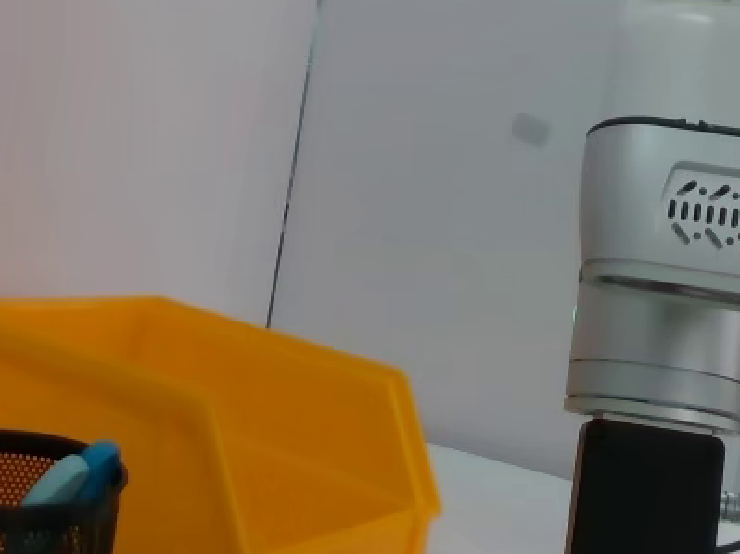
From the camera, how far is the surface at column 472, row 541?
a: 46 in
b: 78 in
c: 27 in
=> c
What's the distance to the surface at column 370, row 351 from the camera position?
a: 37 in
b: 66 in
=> a
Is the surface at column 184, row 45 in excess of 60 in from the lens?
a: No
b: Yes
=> a
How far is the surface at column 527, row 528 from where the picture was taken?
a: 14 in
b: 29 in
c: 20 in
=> b
